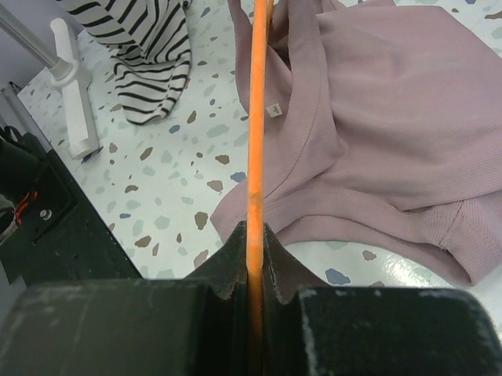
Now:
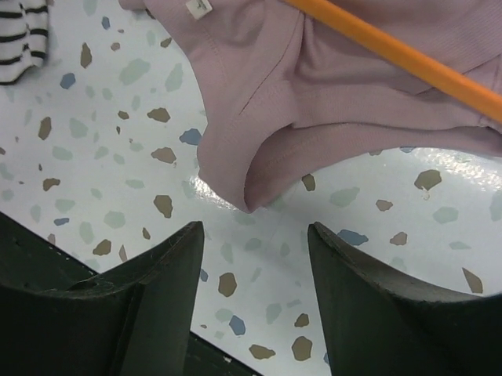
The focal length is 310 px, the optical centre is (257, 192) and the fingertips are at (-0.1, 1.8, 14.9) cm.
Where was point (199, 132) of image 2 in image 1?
[245, 175]
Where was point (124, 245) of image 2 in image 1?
[159, 243]
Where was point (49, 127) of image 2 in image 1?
[149, 153]
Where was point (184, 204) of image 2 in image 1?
[216, 222]
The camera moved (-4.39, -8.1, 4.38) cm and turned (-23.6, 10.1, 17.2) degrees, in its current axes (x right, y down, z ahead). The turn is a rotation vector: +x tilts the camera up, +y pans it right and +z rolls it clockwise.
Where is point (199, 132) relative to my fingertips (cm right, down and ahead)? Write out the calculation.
Match in image 1: (245, 175)
Lens distortion: small
With the camera's turn undone = (245, 175) rotated by (23.6, -10.1, -17.2) degrees = (158, 50)
Shift in y = 50 - 132 = -82 px
Pixels from centre = 50 - 192 = -142 px
Depth = (focal length · move down - pixels from centre · move ahead) / shift = (310 · (-8.1) - (-142) · 4.38) / (-82) = (-2511 - (-621.96)) / (-82) = -1889.04 / (-82) = 23.0 cm
Right of the camera = (x - centre x) · depth / focal length = (199 - 257) · 23.0 / 310 = -4.3 cm
Down from the camera = (y - centre y) · depth / focal length = (132 - 192) · 23.0 / 310 = -4.5 cm
Offset = (right, down, depth) - fingertips = (-4.3, -4.5, 23.0) - (-0.1, 1.8, 14.9) = (-4.2, -6.3, 8.1) cm
Between the fingers? no
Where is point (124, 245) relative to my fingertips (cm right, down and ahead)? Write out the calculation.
Match in image 1: (159, 243)
Lens distortion: small
With the camera's turn undone = (159, 243) rotated by (23.6, -10.1, -17.2) degrees = (97, 152)
Shift in y = 152 - 245 = -93 px
Pixels from centre = 152 - 192 = -40 px
Depth = (focal length · move down - pixels from centre · move ahead) / shift = (310 · (-8.1) - (-40) · 4.38) / (-93) = (-2511 - (-175.2)) / (-93) = -2335.8 / (-93) = 25.1 cm
Right of the camera = (x - centre x) · depth / focal length = (124 - 257) · 25.1 / 310 = -10.8 cm
Down from the camera = (y - centre y) · depth / focal length = (245 - 192) · 25.1 / 310 = 4.3 cm
Offset = (right, down, depth) - fingertips = (-10.8, 4.3, 25.1) - (-0.1, 1.8, 14.9) = (-10.7, 2.5, 10.2) cm
Between the fingers? no
